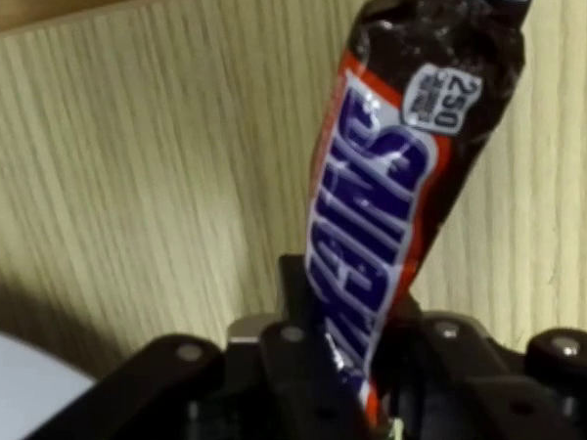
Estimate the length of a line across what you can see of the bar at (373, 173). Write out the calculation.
Real span ≈ 2.4 cm
Opposite edges: (319, 155), (455, 200)
Span in the image = √((455 - 319)² + (200 - 155)²) = 143 px
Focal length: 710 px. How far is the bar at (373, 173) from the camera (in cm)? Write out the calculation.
Depth = focal length × real span / span in the image = 710 × 2.4 / 143 = 11.9 cm
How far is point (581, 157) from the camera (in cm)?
19.0
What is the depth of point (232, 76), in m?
0.18
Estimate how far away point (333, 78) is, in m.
0.18
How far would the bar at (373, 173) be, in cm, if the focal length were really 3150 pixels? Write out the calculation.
Depth = focal length × real span / span in the image = 3150 × 2.4 / 143 = 52.9 cm
